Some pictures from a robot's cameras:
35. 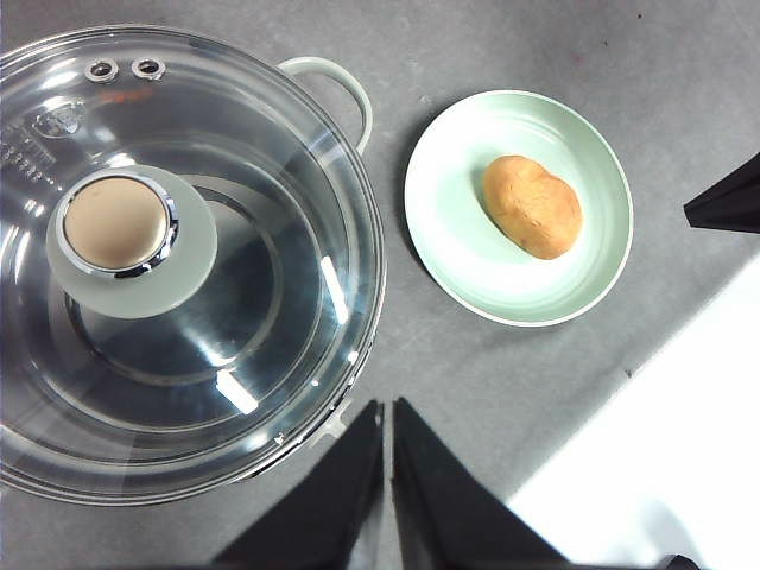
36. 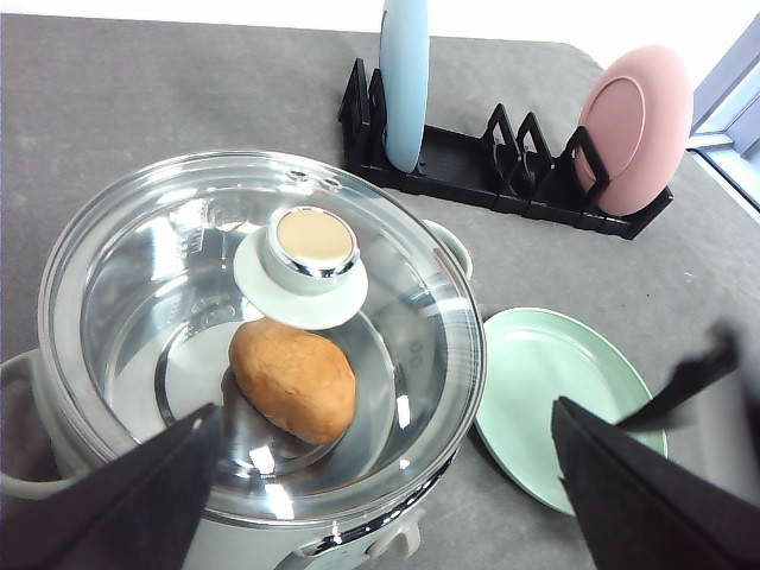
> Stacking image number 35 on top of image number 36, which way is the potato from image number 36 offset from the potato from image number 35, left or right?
left
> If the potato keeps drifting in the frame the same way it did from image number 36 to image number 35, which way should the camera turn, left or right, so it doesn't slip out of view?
right
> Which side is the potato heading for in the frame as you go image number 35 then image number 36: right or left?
left
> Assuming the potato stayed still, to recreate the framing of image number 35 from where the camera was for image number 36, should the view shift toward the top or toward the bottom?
toward the bottom
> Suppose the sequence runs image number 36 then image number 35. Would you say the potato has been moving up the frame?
yes
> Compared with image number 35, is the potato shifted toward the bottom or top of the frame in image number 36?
bottom
